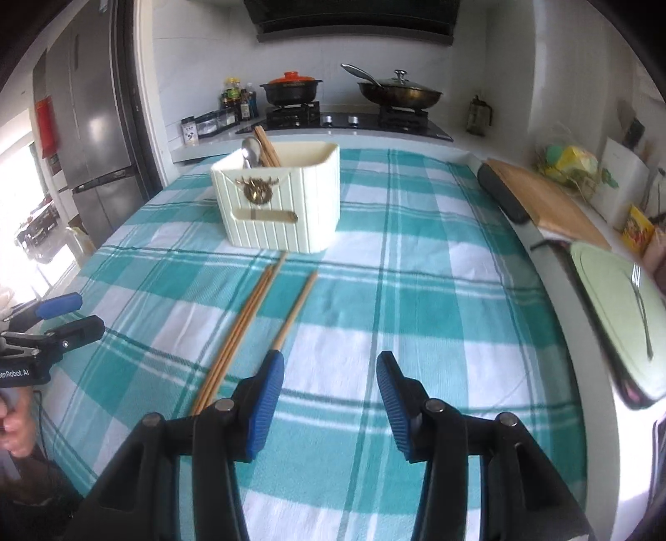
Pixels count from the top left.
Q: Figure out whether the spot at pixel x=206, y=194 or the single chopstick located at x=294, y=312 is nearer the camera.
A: The single chopstick located at x=294, y=312
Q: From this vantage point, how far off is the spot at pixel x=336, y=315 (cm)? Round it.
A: About 27 centimetres
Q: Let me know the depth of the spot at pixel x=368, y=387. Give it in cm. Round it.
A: About 22 centimetres
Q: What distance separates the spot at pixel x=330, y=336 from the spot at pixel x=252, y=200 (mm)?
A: About 188 millimetres
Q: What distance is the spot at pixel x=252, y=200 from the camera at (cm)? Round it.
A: About 29 centimetres
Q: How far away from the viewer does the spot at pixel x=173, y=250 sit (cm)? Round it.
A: About 37 centimetres
